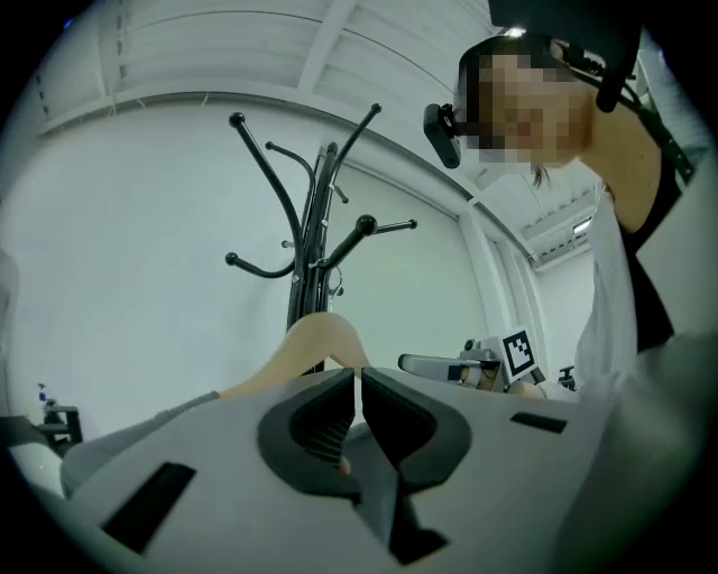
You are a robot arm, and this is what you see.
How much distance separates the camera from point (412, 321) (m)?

0.925

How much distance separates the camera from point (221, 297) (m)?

0.419

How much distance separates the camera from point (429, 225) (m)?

1.392

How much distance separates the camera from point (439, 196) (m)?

1.514

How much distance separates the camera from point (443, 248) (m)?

1.370

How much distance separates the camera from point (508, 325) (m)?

1.172

